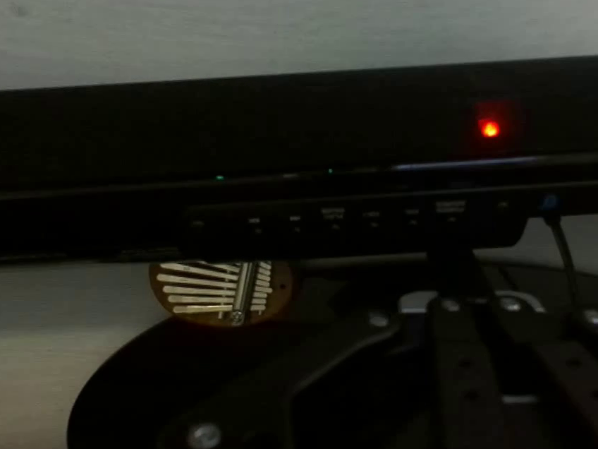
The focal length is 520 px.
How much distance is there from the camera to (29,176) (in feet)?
0.601

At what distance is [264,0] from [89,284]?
0.553ft

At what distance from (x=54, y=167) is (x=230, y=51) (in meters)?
0.096

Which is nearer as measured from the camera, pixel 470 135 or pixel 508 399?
pixel 508 399

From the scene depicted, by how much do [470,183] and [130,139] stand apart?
4.63 inches

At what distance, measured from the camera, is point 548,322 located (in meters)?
0.118

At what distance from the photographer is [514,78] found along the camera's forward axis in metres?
0.184

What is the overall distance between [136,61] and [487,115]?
0.162m

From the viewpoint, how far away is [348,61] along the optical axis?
235mm

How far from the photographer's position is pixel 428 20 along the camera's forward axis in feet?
0.741

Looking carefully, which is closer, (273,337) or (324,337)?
(324,337)

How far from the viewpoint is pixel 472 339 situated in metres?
0.105

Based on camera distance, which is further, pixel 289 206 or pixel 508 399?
pixel 289 206

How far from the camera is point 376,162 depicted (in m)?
0.165

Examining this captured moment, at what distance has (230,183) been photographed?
170mm

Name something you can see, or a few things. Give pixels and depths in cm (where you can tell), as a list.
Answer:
- cable [565,259]
- glowing red light [489,129]: 16.8 cm
- kalimba [223,293]: 24.6 cm

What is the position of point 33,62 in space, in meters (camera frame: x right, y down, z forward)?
(-0.120, -0.074, 0.252)

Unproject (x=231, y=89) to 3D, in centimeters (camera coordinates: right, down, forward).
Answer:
(-2.5, -5.2, 20.1)
